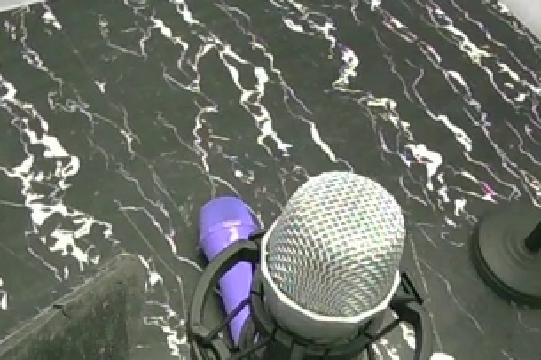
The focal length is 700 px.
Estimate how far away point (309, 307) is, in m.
0.229
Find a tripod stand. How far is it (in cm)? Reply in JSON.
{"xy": [517, 250], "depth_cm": 66.2}
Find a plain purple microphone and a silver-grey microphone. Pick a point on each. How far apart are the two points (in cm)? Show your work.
Plain purple microphone: at (229, 220), depth ~ 57.2 cm
Silver-grey microphone: at (330, 254), depth ~ 21.6 cm
Gap across the image ~ 9.6 cm
Depth gap = 57.2 - 21.6 = 35.6 cm
Distance = sqrt(gap across the image**2 + depth gap**2) = sqrt(9.6**2 + 35.6**2) = 36.9 cm
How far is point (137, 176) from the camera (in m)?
0.629
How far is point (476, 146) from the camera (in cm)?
74.7
